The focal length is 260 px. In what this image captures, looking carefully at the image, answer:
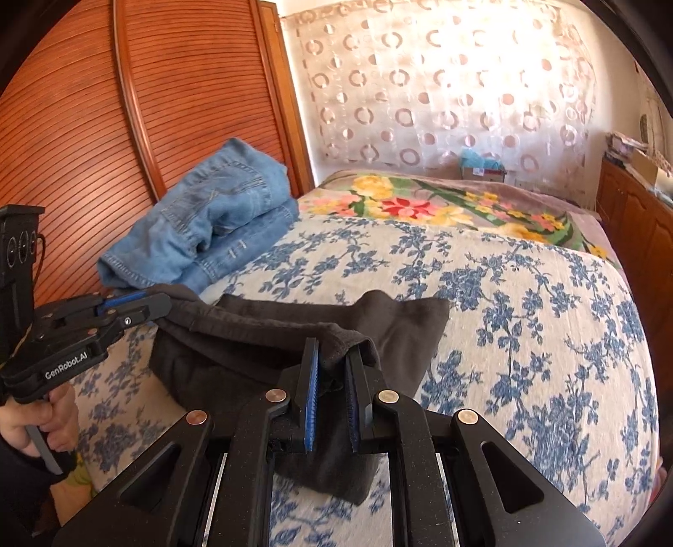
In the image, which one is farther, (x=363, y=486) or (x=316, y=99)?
(x=316, y=99)

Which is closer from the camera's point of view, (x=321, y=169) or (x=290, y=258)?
(x=290, y=258)

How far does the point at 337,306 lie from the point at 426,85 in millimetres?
1890

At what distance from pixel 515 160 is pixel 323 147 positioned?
156.4cm

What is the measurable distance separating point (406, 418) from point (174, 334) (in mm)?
177

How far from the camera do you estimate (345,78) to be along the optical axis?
1.551 metres

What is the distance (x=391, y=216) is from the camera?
94.1 cm

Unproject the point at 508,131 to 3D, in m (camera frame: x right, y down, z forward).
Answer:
(1.236, -1.016, 1.258)

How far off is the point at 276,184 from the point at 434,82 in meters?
1.747

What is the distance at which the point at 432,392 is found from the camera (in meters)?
0.159

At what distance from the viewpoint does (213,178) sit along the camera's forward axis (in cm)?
30.8

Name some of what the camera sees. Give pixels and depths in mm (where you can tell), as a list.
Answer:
- bright flowered blanket (420, 202): 1017 mm
- wooden slatted door (84, 118)
- blue-flowered bedspread (525, 303): 194 mm

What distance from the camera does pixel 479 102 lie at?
123.8 cm

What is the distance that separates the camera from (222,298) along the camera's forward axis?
0.860 ft

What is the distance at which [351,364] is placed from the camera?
0.098 m

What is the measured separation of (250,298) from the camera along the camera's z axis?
0.907ft

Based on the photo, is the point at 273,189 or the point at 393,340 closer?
the point at 393,340

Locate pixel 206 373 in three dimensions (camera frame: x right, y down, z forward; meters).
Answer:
(-0.089, 0.069, 0.165)
